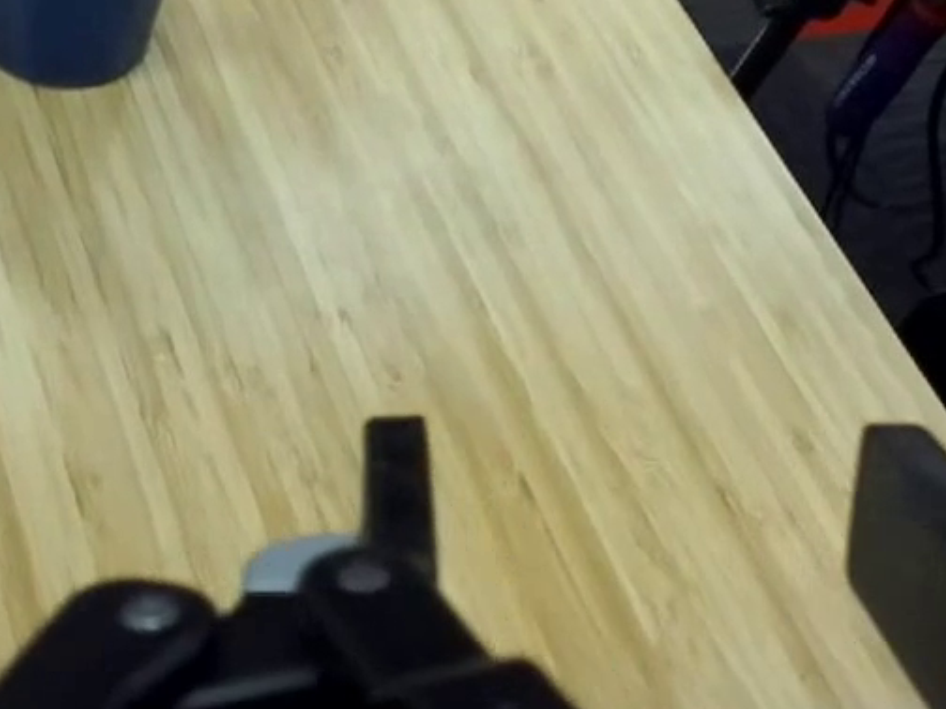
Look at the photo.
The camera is 32.8 centimeters above the table.
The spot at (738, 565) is 0.0 centimeters above the table.
